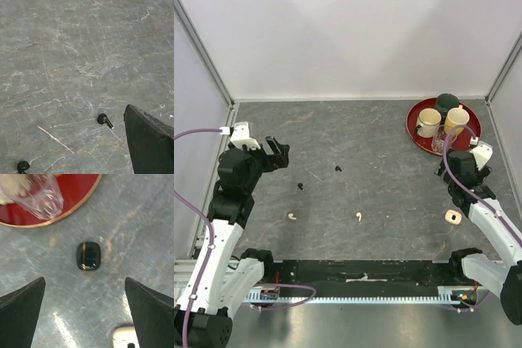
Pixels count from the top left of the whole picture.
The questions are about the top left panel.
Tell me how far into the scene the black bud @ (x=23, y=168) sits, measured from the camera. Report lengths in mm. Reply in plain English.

The black bud @ (x=23, y=168) lies at roughly 373 millimeters from the camera.

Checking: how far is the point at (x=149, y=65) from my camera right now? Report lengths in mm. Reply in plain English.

The distance between the lens and the point at (x=149, y=65) is 554 millimeters.

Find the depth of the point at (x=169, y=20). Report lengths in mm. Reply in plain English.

The depth of the point at (x=169, y=20) is 637 millimeters.

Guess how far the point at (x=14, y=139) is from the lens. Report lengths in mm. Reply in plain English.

The point at (x=14, y=139) sits 390 millimeters from the camera.

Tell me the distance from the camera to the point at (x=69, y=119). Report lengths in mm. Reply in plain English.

The z-distance from the camera to the point at (x=69, y=119) is 439 millimeters.

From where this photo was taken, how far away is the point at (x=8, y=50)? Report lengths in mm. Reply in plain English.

The point at (x=8, y=50) appears at a camera distance of 448 millimeters.

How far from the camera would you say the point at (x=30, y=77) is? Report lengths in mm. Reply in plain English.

The point at (x=30, y=77) lies at roughly 442 millimeters from the camera.

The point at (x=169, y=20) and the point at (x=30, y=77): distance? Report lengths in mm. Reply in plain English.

The distance from the point at (x=169, y=20) to the point at (x=30, y=77) is 370 millimeters.

